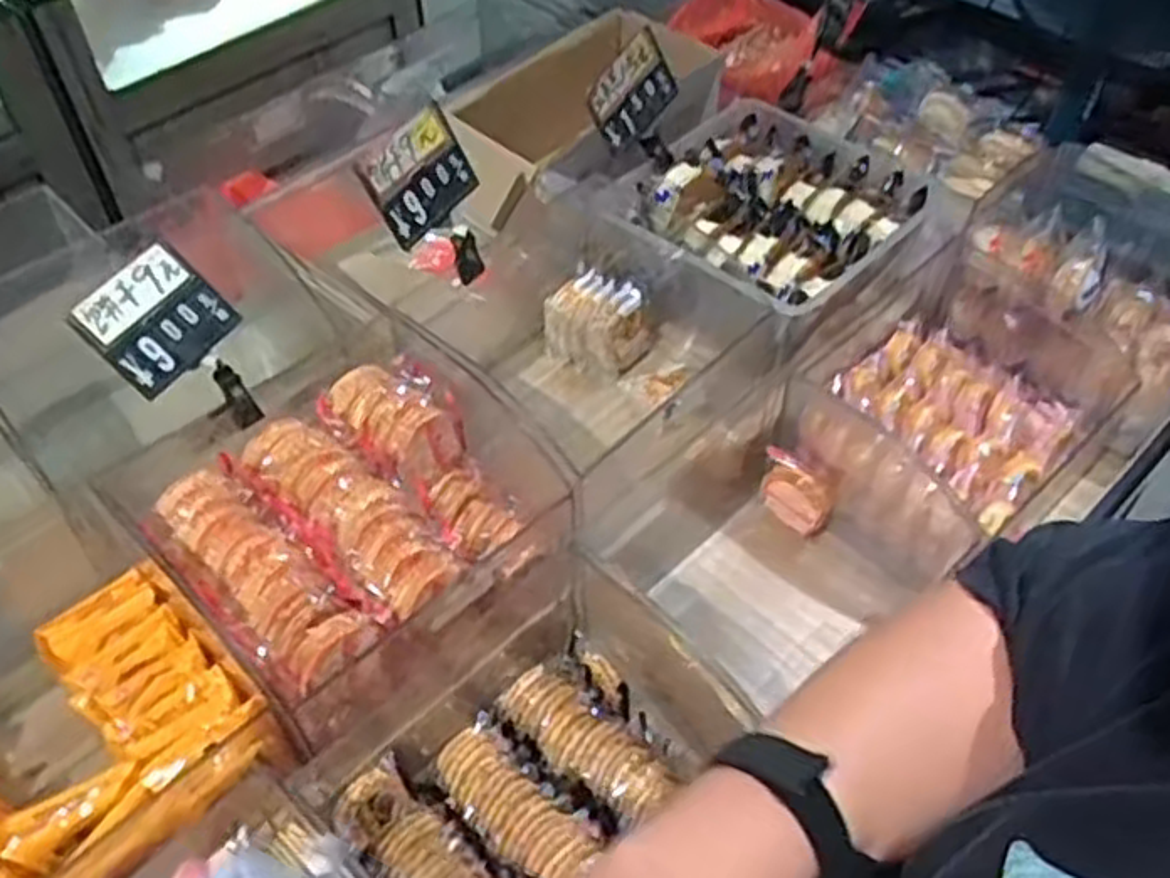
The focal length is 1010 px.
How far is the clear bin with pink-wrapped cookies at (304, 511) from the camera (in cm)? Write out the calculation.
Edge pixels: (182, 430), (415, 719)
True size ≈ 33.2 cm
Size in the image = sqrt((415 - 182)^2 + (719 - 430)^2) = 371 px
Depth = focal length * true size / size in the image = 1010 * 33.2 / 371 = 90.4 cm
